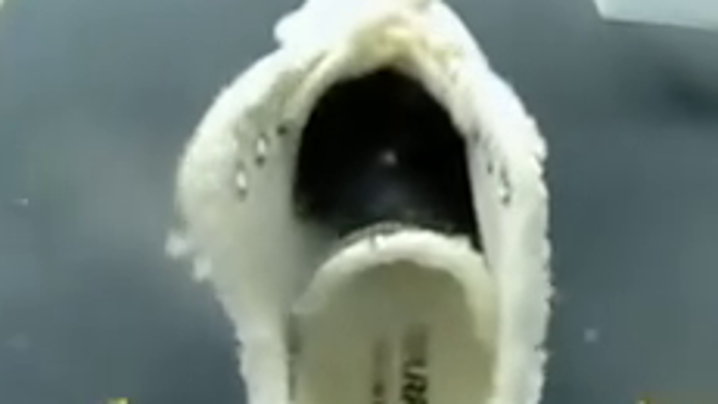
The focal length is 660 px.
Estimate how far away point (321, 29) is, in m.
0.208
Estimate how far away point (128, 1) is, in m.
0.350
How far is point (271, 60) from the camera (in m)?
0.185
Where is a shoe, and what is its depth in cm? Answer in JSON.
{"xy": [365, 175], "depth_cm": 19.3}
